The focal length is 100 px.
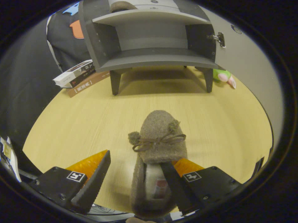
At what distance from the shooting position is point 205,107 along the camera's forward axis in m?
0.267

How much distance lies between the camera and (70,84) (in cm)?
33.5

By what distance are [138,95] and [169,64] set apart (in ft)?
0.506

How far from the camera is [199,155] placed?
16.3 centimetres

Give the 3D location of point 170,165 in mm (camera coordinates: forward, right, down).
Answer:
(103, 29, 74)

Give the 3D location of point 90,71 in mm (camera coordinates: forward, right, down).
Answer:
(416, -295, -246)

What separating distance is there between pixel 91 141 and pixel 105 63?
26.6 centimetres

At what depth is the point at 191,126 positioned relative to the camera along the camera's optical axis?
0.727 ft

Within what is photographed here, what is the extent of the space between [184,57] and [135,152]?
32.9cm

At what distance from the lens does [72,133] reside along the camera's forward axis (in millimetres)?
214

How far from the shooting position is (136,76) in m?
0.425

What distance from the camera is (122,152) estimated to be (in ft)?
0.592

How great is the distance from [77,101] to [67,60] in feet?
2.183

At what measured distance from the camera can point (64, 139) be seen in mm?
196

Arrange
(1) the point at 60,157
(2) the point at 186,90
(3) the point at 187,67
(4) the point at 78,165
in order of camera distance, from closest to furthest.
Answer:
(4) the point at 78,165
(1) the point at 60,157
(2) the point at 186,90
(3) the point at 187,67

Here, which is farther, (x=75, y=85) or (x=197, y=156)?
(x=75, y=85)

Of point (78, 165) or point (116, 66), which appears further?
point (116, 66)

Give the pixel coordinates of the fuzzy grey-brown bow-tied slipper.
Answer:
(157,146)

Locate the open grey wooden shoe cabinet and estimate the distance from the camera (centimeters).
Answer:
[149,59], 24.4 centimeters
